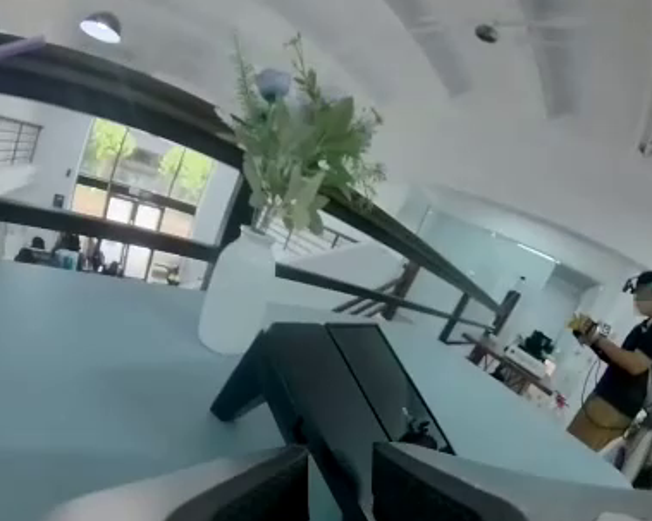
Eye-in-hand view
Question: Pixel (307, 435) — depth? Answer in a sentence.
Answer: Relative to the camera, pixel (307, 435) sits at a depth of 108 millimetres.

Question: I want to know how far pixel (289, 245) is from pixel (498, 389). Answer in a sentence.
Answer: The distance separating pixel (289, 245) and pixel (498, 389) is roughly 5473 millimetres.

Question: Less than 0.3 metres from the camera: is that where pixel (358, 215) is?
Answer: no

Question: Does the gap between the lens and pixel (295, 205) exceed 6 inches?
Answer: yes

